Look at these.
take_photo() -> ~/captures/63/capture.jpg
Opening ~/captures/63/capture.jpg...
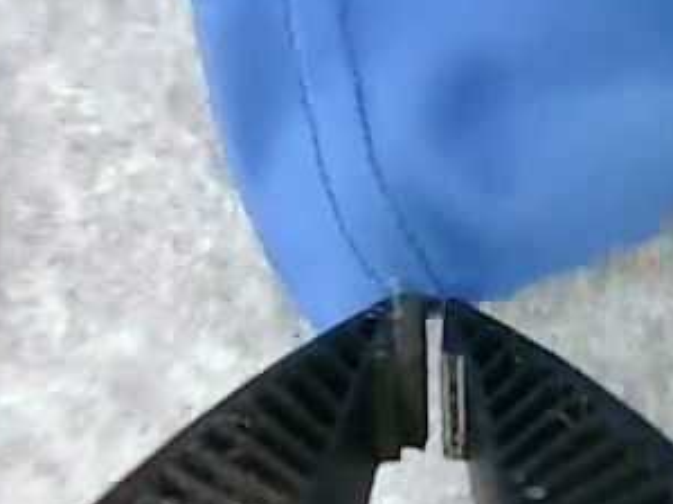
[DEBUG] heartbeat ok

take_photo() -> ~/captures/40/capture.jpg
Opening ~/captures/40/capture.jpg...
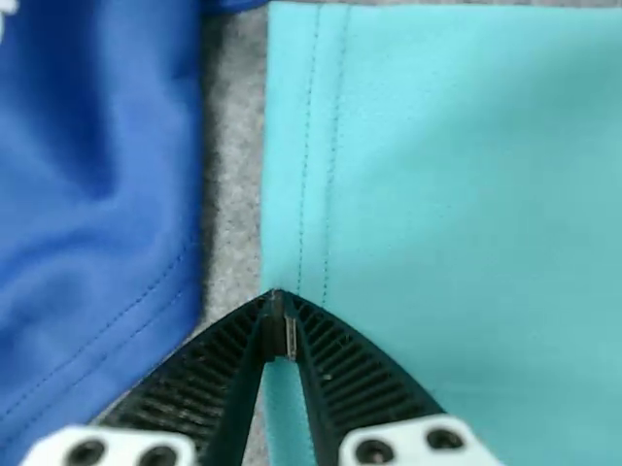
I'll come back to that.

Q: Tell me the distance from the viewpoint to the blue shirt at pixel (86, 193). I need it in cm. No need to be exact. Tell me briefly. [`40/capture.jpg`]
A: 11 centimeters, roughly.
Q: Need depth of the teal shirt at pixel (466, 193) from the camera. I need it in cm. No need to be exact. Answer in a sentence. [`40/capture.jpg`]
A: It's about 11 centimeters away.
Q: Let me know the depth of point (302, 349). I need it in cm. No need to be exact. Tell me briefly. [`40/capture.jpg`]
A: Looks like 10 centimeters.
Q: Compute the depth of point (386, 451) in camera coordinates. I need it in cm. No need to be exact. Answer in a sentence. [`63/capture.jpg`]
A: It's roughly 12 centimeters from the lens.
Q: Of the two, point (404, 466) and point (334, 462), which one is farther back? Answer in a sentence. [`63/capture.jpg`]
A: My answer is point (404, 466).
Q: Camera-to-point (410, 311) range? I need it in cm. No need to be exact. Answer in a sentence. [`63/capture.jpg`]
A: I'd say 12 centimeters.
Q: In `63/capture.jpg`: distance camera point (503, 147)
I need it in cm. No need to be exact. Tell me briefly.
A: Somewhere near 13 centimeters.
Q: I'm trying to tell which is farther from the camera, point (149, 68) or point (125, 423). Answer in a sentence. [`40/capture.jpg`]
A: That's point (149, 68).
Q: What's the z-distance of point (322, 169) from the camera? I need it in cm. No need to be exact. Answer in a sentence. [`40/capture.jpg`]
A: It's roughly 11 centimeters from the lens.
